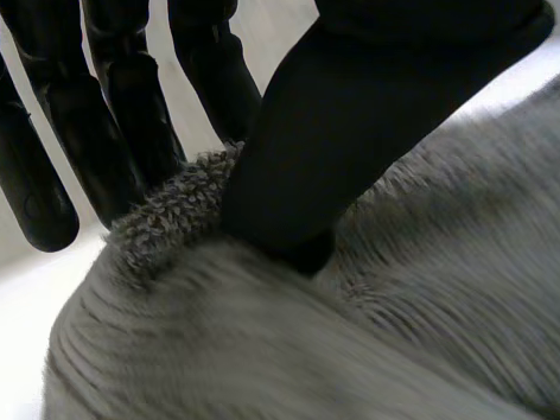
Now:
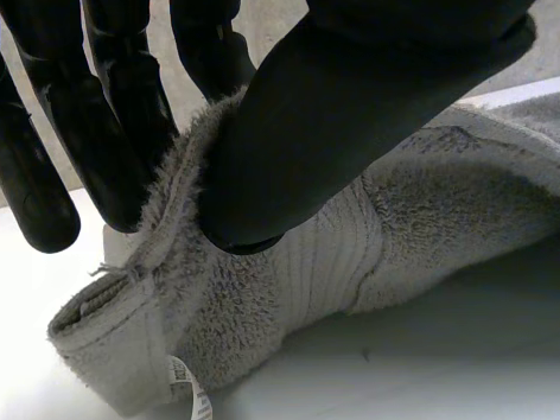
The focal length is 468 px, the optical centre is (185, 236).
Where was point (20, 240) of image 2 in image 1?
out of view
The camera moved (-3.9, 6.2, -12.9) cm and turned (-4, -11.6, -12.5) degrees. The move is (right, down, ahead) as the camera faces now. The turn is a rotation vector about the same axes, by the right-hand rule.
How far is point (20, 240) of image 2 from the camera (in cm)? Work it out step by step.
In image 1: out of view, so can't triangulate
Estimated depth ≈ 53.0 cm
